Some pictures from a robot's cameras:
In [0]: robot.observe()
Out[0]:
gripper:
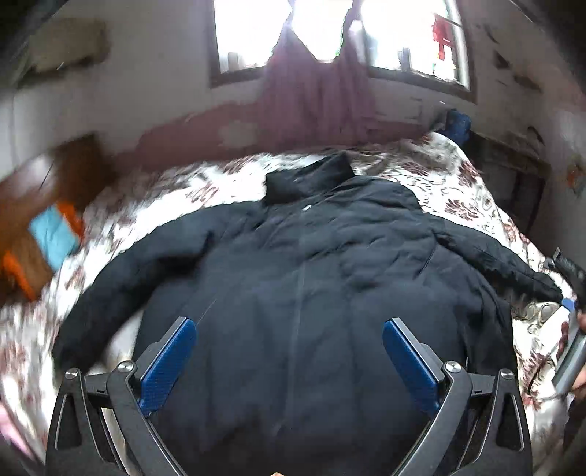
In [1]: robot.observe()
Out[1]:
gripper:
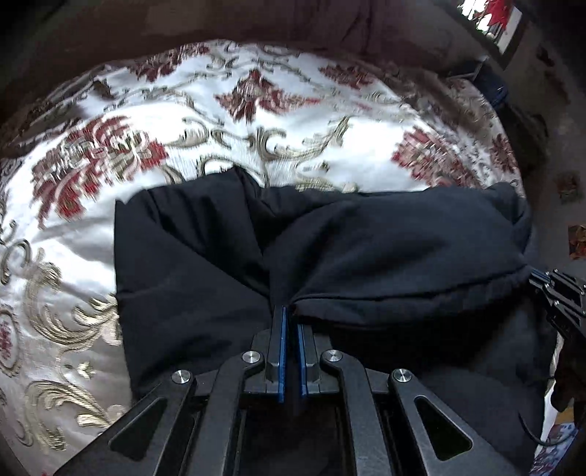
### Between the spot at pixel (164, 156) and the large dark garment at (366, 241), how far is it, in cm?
19.9

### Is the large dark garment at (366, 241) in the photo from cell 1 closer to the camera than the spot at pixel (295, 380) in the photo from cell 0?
Yes.

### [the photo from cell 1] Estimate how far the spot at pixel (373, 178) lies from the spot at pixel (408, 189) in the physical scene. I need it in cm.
4.0

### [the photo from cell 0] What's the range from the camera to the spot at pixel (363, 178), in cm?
53.0

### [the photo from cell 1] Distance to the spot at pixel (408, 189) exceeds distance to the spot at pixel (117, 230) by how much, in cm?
8.1

